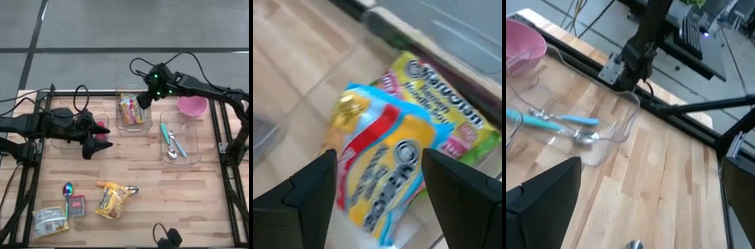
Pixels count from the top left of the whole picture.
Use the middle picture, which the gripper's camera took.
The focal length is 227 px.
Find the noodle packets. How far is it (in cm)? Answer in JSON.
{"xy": [402, 166], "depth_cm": 18.9}
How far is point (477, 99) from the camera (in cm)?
23.1
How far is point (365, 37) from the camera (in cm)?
32.6
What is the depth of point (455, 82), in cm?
24.1
